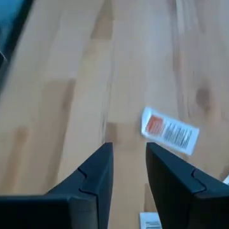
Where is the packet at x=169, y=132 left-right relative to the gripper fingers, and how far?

0.052 m right

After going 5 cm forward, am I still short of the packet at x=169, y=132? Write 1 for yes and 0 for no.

1

